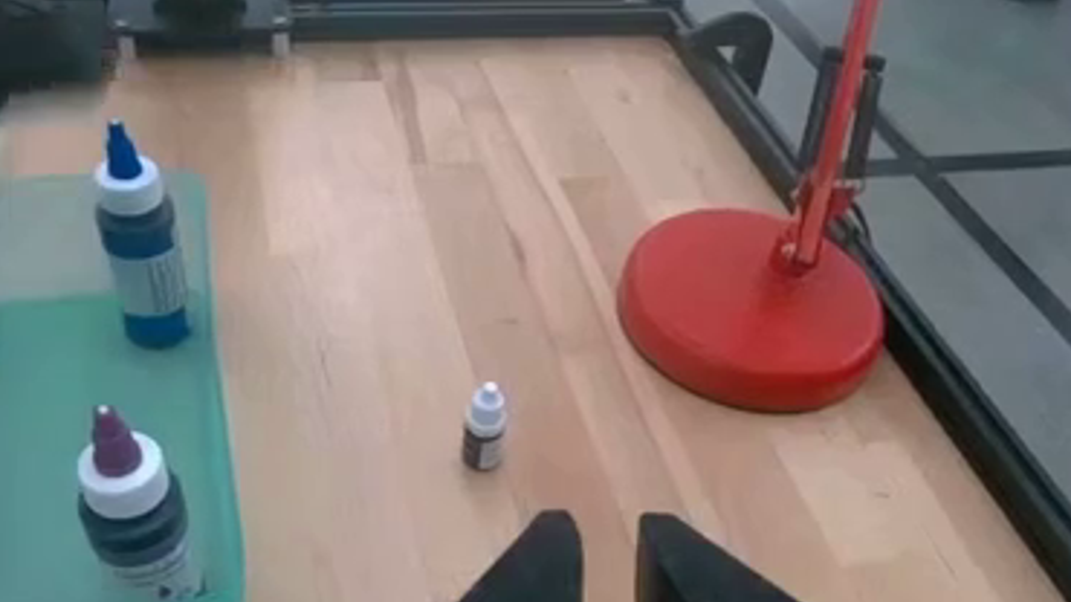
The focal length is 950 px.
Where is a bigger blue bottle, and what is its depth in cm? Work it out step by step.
Pixel: (134, 215)
Edge pixels: (104, 241), (174, 227)
Size in the image = sqrt((174 - 104)^2 + (241 - 227)^2) = 71 px
Real size ≈ 3.2 cm
Distance = focal length * real size / size in the image = 950 * 3.2 / 71 = 42.8 cm
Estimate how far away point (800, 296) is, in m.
0.516
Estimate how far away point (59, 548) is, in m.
0.392
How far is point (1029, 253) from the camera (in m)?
2.312
